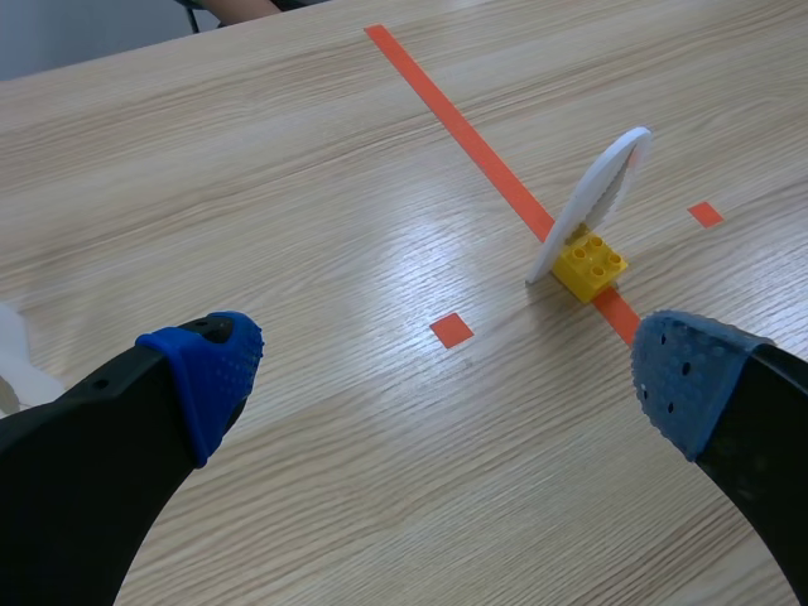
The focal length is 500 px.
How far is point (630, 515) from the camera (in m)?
0.254
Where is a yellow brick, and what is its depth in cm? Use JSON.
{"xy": [587, 265], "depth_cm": 30.6}
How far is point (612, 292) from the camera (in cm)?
32.2
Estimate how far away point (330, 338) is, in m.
0.302
